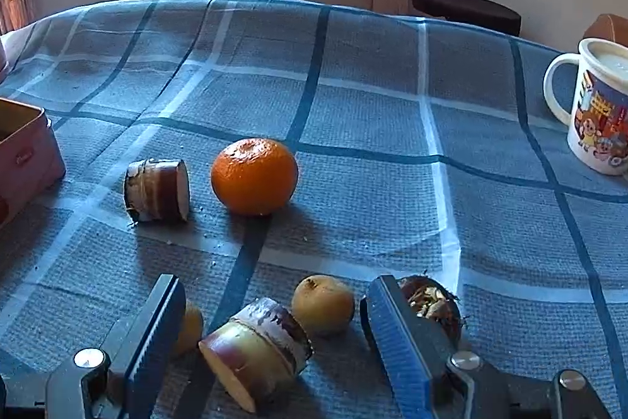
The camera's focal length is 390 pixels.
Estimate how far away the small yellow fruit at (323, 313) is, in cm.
16.1
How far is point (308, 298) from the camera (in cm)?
15.2
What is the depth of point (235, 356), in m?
0.120
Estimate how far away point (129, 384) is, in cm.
6.9
